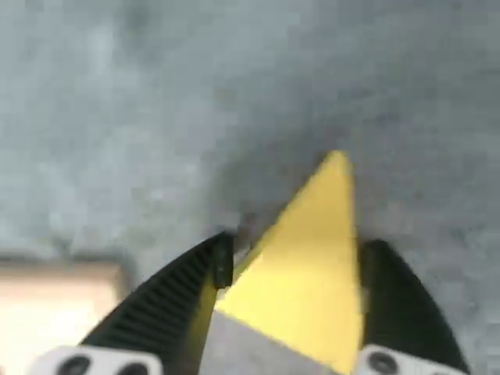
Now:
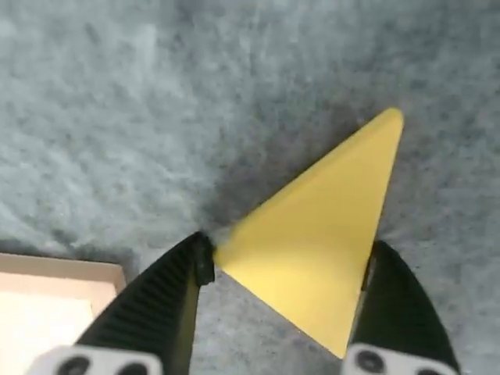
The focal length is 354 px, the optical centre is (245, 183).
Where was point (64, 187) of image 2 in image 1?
[53, 188]
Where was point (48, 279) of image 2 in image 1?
[45, 283]
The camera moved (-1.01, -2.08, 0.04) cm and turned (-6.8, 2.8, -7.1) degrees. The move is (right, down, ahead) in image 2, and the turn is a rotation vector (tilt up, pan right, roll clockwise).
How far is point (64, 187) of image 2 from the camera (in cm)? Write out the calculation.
Same point in image 1: (53, 188)
Lens distortion: small
Corrected for the turn = (53, 188) rotated by (6.8, -2.8, 7.1) degrees = (32, 120)
Parallax in y = 120 - 187 = -67 px
Pixels from centre = 120 - 183 = -63 px
Depth = (focal length · move down - pixels from centre · move ahead) / parallax = (354 · (-2.08) - (-63) · 0.04) / (-67) = (-736.32 - (-2.52)) / (-67) = -733.8 / (-67) = 11.0 cm
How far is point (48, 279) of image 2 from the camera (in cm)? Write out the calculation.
Same point in image 1: (45, 283)
Lens distortion: small
Corrected for the turn = (45, 283) rotated by (6.8, -2.8, 7.1) degrees = (18, 215)
Parallax in y = 215 - 279 = -64 px
Pixels from centre = 215 - 183 = 32 px
Depth = (focal length · move down - pixels from centre · move ahead) / parallax = (354 · (-2.08) - 32 · 0.04) / (-64) = (-736.32 - 1.28) / (-64) = -737.6 / (-64) = 11.5 cm
